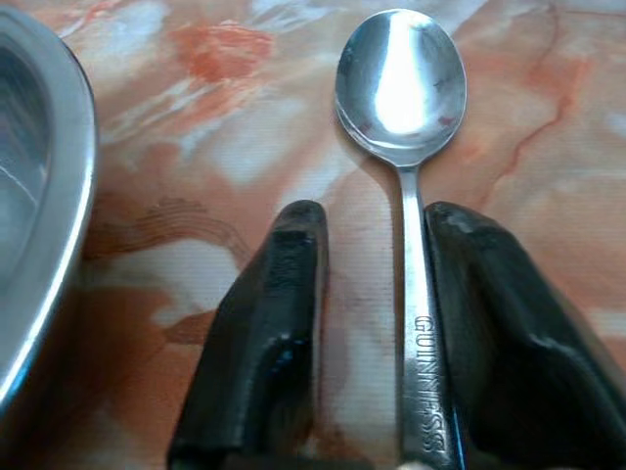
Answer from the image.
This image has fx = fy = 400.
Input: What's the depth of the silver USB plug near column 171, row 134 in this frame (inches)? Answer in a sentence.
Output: I don't see the silver USB plug anywhere in the frame.
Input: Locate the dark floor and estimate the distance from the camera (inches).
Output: I don't see any dark floor in this image.
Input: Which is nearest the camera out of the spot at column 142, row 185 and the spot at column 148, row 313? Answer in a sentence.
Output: The spot at column 148, row 313 is nearer the lens.
